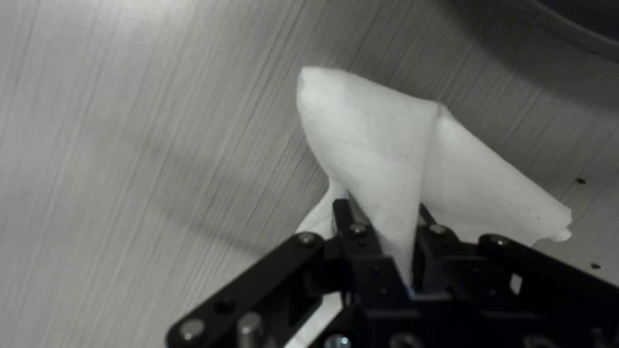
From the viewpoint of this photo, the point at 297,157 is 180 mm away.
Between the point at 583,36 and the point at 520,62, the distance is 61 mm.
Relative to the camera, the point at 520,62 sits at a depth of 166 mm.
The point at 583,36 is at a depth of 108 mm.
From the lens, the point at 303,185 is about 184 mm away.
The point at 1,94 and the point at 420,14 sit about 199 mm from each other.
